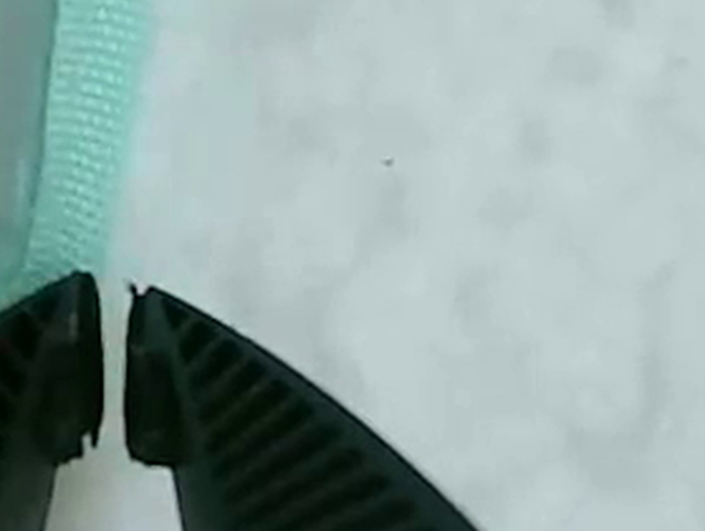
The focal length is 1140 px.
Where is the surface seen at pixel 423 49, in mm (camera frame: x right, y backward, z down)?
(9, -145, -27)

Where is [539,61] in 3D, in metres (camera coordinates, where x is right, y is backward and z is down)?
(0.024, -0.148, -0.026)

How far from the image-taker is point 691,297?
14.9 cm

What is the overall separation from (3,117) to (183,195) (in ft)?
0.079

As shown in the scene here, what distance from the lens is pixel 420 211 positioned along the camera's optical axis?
5.67 inches

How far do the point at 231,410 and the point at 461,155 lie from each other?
0.169 ft

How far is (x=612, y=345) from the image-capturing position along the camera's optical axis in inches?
5.80

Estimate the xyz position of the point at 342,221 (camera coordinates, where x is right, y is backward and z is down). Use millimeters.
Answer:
(-1, -142, -5)

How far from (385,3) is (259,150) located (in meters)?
0.025

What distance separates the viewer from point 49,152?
13.3cm

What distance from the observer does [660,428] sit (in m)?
0.148

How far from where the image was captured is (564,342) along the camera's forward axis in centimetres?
14.6

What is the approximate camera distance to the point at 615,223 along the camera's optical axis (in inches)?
5.83

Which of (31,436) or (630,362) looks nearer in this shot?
(31,436)

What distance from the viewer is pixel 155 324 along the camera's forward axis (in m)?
0.122

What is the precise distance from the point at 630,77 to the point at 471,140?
2.2cm

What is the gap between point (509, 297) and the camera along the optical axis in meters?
0.145

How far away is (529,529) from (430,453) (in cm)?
1.5

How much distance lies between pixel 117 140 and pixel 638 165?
0.214 ft
